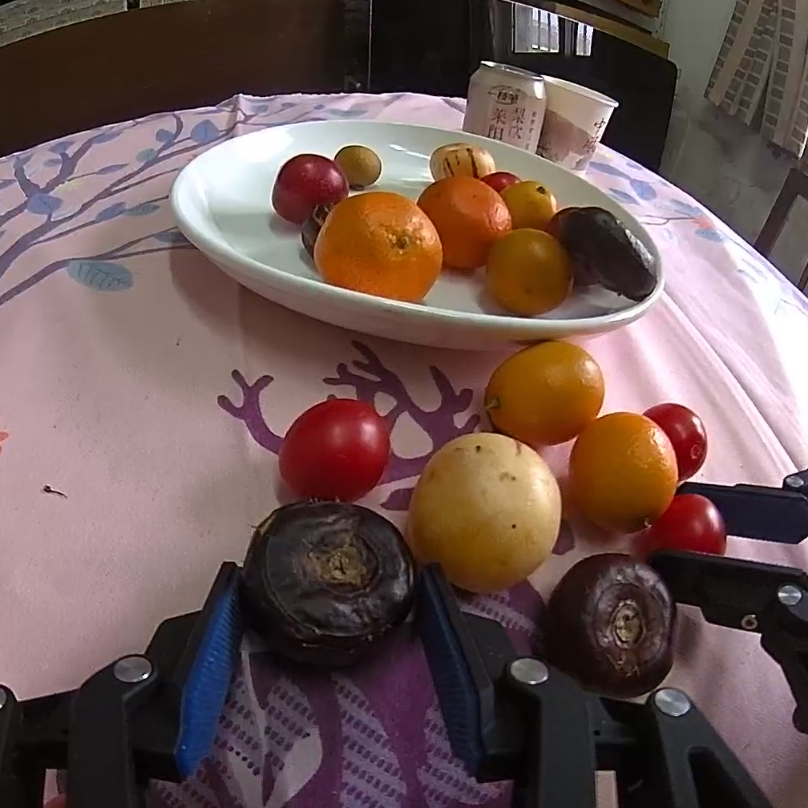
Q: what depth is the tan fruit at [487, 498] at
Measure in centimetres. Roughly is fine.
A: 11 cm.
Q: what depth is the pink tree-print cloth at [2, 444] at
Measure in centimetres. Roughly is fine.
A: 15 cm.
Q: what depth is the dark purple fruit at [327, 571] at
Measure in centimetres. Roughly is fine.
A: 11 cm.
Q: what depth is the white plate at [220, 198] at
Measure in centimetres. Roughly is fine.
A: 23 cm.
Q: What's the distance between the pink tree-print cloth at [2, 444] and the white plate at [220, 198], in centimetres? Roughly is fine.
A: 17 cm.
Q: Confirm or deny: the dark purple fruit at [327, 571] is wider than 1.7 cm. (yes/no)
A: Yes.
